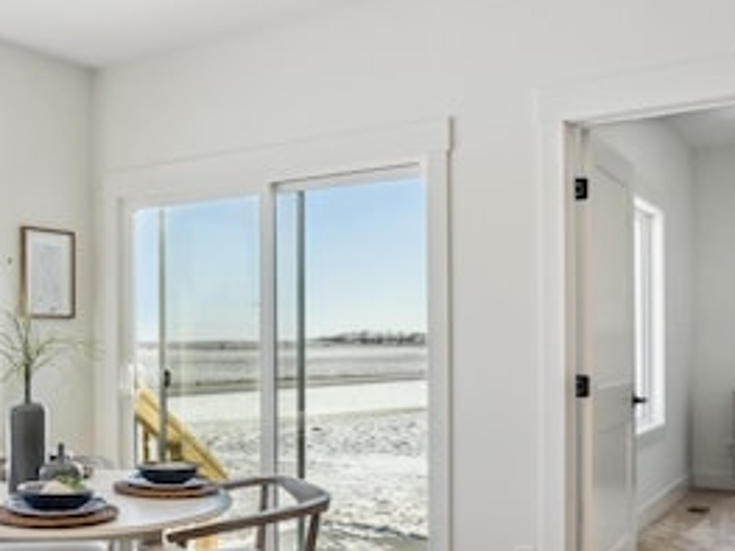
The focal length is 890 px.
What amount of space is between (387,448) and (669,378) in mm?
3520

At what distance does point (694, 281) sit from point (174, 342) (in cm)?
467

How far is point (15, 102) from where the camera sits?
429 centimetres

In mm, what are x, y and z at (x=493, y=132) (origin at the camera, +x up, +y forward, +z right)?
(545, 3728, 462)

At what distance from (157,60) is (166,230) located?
0.87m

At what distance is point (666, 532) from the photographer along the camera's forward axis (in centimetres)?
565

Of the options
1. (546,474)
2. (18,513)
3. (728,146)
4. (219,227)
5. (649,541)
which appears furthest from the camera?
(728,146)

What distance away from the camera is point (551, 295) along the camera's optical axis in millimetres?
3570

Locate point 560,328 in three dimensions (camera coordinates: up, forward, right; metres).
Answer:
(-0.21, 3.54, 0.69)

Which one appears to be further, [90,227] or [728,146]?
[728,146]

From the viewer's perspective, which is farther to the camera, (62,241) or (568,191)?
(62,241)

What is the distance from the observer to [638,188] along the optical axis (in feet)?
19.9

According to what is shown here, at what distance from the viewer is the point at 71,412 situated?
4.48 m

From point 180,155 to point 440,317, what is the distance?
1615 mm

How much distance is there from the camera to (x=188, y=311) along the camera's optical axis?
4507 millimetres

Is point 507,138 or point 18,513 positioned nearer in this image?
point 18,513

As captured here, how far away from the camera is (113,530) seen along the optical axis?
2.01m

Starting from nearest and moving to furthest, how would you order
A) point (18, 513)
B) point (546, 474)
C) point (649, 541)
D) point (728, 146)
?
point (18, 513) → point (546, 474) → point (649, 541) → point (728, 146)

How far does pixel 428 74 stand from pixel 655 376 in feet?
11.8

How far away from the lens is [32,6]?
3843 mm

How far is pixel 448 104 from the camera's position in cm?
382

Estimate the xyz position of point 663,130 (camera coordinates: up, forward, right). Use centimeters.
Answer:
(96, 673, 195)

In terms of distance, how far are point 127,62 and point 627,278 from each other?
8.78 ft
